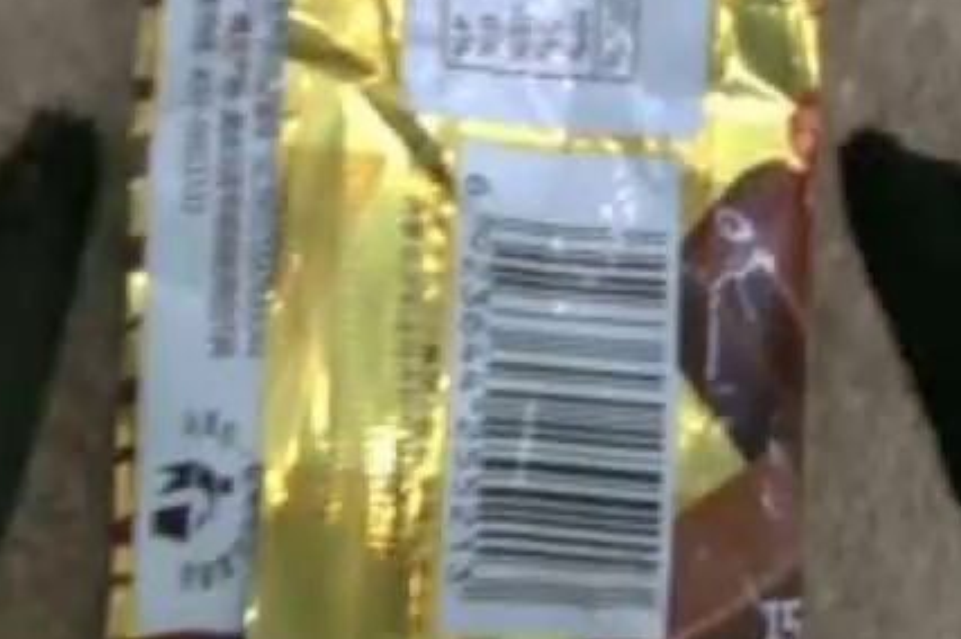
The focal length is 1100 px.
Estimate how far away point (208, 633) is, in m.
0.11
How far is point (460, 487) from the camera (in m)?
0.12
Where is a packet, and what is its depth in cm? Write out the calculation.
Location: (527, 617)
Endpoints: (283, 120), (814, 132)
Span in pixels = sqrt((814 - 283)^2 + (132 - 120)^2) = 531 px
Physical span: about 5.8 cm
Distance from the camera = focal length * physical span / span in pixels = 1100 * 5.8 / 531 = 12.0 cm
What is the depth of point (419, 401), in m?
0.12
